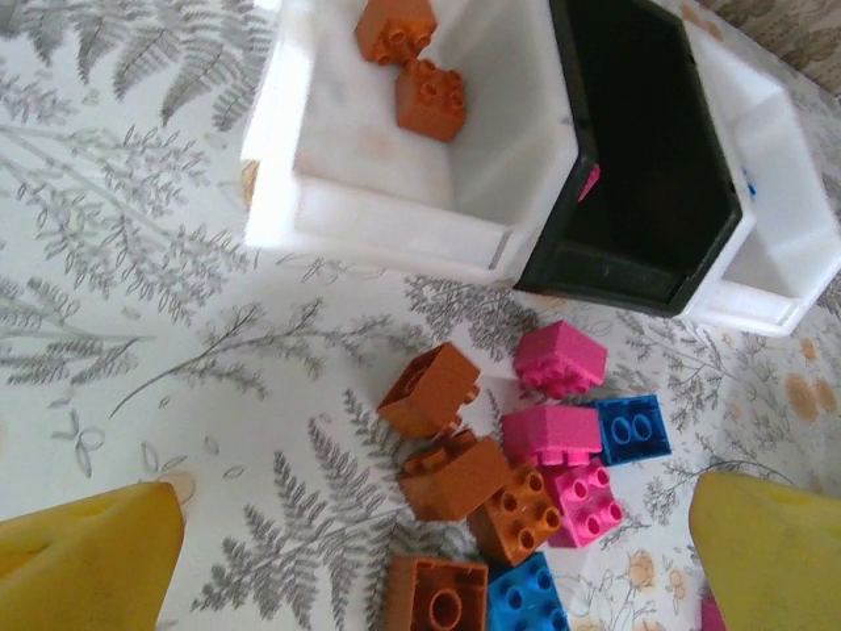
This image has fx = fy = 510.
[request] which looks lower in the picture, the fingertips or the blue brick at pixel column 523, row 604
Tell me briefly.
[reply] In the picture, the blue brick at pixel column 523, row 604 appears lower than the fingertips.
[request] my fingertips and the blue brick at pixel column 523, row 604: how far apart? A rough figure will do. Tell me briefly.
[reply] Roughly 13 cm.
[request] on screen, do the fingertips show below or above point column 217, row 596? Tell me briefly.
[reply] In the picture, the fingertips are above point column 217, row 596.
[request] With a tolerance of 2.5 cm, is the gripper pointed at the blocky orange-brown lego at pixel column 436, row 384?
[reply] nope
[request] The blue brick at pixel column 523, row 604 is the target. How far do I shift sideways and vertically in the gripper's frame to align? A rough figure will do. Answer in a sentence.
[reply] Go 4 cm right and 11 cm down.
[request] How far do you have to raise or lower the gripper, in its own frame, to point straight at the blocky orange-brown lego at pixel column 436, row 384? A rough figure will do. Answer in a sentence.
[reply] Go 4 cm down.
